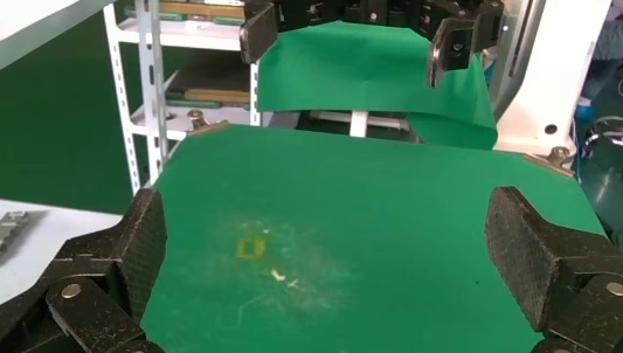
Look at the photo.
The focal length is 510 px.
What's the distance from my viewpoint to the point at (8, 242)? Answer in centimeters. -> Around 70cm.
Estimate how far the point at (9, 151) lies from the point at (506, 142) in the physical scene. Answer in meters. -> That's roughly 1.99m.
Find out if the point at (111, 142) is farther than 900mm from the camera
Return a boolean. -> true
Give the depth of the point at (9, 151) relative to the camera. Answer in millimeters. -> Roughly 1993mm from the viewpoint.
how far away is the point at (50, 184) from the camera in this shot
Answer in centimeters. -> Approximately 185cm.
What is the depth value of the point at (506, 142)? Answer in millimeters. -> Roughly 2036mm from the viewpoint.
